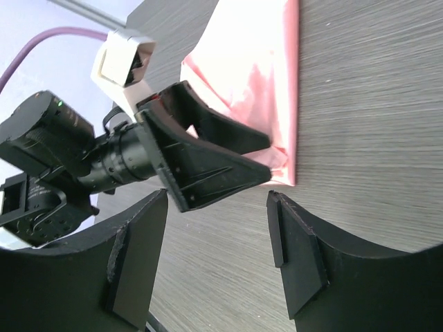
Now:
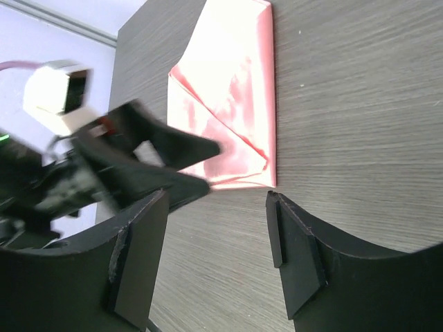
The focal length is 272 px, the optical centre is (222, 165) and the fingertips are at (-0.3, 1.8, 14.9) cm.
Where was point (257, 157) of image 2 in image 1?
[275, 153]
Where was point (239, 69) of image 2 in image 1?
[261, 60]
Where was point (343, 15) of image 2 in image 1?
[379, 7]
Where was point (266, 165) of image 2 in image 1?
[286, 162]
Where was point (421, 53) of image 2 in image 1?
out of view
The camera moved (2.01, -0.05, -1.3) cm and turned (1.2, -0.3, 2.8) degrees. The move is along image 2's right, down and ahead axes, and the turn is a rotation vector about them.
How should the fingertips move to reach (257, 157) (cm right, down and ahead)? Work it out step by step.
In image 1: (275, 153)
Lens distortion: small
With the camera's turn undone = (275, 153) rotated by (-1.2, 0.3, -2.8) degrees = (276, 156)
Shift in x = 276 - 257 = 19 px
Pixels from centre = 276 - 222 = 54 px
Depth = (focal length * move right - pixels from centre * move ahead) / shift = (272 * 2.01 - 54 * (-1.3)) / 19 = (546.72 - (-70.2)) / 19 = 616.92 / 19 = 32.5 cm
Right of the camera = (x - centre x) * depth / focal length = (257 - 222) * 32.5 / 272 = 4.2 cm
Down from the camera = (y - centre y) * depth / focal length = (157 - 165) * 32.5 / 272 = -1.0 cm
From the fingertips = (right, down, depth) - fingertips = (4.2, -1.0, 32.5) - (-0.3, 1.8, 14.9) = (4.5, -2.8, 17.6) cm
If I closed now, would that point be between the fingertips? no
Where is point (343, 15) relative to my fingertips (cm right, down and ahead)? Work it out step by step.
In image 1: (379, 7)
Lens distortion: small
With the camera's turn undone = (379, 7) rotated by (-1.2, 0.3, -2.8) degrees = (371, 7)
Shift in x = 371 - 343 = 28 px
Pixels from centre = 371 - 222 = 149 px
Depth = (focal length * move right - pixels from centre * move ahead) / shift = (272 * 2.01 - 149 * (-1.3)) / 28 = (546.72 - (-193.7)) / 28 = 740.42 / 28 = 26.4 cm
Right of the camera ~ 12.0 cm
Down from the camera ~ -14.7 cm
From the fingertips = (right, down, depth) - fingertips = (12.0, -14.7, 26.4) - (-0.3, 1.8, 14.9) = (12.3, -16.5, 11.5) cm
If I closed now, would that point be between the fingertips? no
